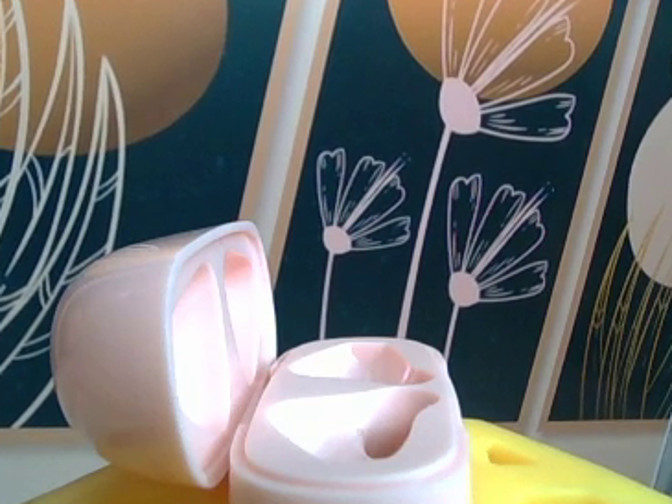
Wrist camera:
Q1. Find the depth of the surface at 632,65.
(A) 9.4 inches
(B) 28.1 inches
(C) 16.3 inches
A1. B

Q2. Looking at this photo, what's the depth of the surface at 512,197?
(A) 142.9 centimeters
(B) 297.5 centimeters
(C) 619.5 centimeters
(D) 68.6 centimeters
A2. D

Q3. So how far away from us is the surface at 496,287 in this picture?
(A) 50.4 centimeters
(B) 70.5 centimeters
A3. B

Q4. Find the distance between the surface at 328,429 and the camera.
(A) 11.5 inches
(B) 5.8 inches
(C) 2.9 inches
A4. C

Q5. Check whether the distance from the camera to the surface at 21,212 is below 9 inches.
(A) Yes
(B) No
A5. B

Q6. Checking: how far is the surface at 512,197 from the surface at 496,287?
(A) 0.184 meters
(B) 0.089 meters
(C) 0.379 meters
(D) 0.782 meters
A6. B

